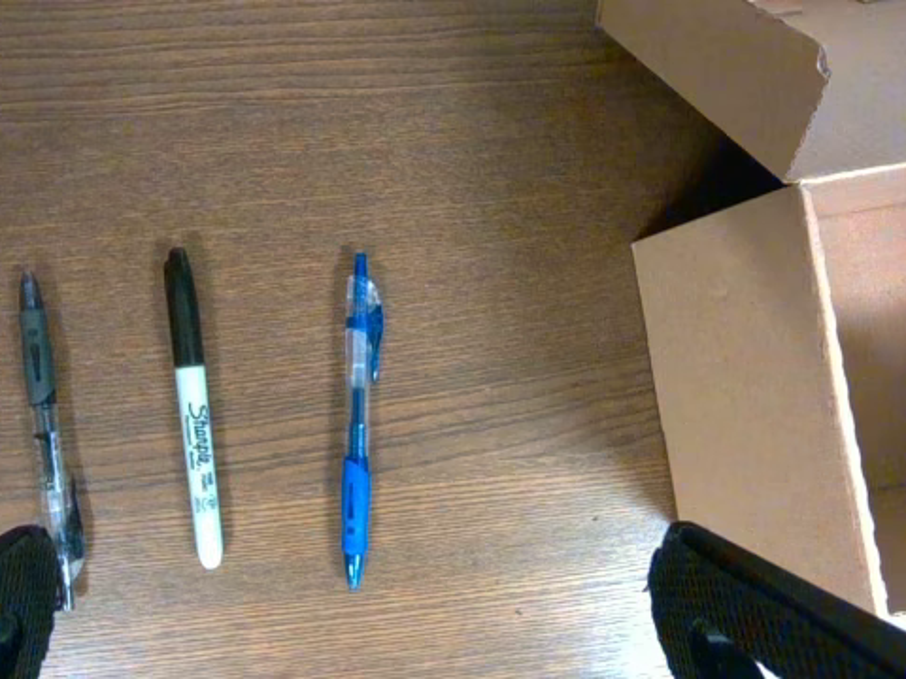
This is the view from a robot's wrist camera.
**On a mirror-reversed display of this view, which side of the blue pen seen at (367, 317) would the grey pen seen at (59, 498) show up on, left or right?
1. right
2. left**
1

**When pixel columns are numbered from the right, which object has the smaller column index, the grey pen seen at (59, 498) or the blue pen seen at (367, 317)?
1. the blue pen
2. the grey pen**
1

